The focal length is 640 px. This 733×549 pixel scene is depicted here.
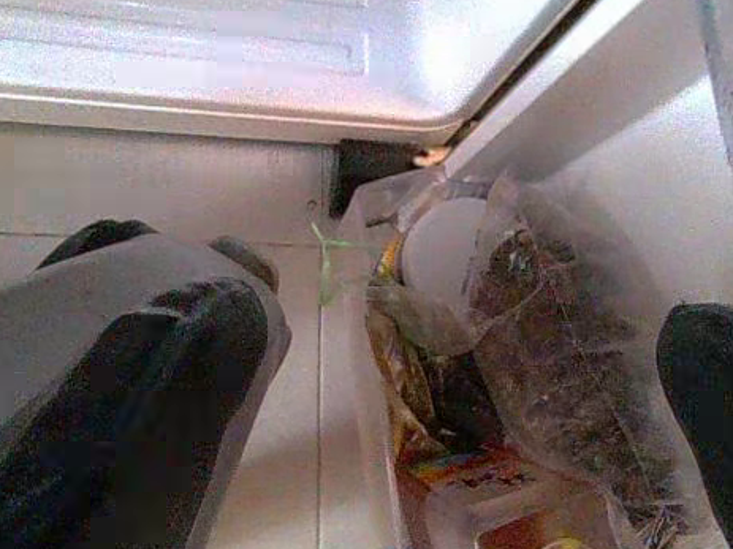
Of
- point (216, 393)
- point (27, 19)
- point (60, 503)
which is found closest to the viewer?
point (60, 503)

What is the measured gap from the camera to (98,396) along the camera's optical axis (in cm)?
6.9

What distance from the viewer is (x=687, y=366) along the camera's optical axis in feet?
0.303

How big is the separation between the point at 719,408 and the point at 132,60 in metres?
0.491

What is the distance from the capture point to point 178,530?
0.255 ft

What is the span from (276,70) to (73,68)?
0.475ft

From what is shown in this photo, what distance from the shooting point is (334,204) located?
1.900 feet

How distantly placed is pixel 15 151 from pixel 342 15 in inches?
11.34

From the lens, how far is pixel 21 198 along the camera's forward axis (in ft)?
1.777

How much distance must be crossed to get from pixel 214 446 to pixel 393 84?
477 millimetres

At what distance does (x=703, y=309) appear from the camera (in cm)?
9.2

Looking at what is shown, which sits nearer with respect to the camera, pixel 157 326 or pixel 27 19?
pixel 157 326

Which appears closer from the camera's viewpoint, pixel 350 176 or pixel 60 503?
pixel 60 503

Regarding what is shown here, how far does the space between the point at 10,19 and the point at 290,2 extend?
0.197 meters

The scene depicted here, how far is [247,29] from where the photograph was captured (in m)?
0.502

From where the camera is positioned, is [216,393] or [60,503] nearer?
[60,503]

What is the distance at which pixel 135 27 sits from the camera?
485 mm

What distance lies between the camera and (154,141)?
565 millimetres

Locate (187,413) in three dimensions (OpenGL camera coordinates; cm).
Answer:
(-2.1, -1.6, -7.7)

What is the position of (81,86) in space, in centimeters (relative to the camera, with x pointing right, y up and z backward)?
(-21.0, 14.0, -49.2)

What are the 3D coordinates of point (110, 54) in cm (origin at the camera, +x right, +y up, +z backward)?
(-18.7, 16.1, -48.3)

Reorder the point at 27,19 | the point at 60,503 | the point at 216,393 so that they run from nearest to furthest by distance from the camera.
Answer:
the point at 60,503 < the point at 216,393 < the point at 27,19

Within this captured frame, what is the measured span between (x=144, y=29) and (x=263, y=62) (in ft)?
0.288
